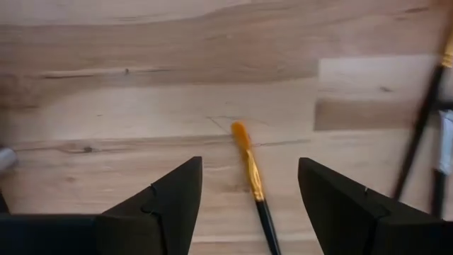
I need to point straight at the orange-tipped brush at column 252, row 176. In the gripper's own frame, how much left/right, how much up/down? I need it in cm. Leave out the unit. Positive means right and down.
0.6, 2.8
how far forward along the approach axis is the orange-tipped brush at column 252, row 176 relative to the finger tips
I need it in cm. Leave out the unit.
4.0
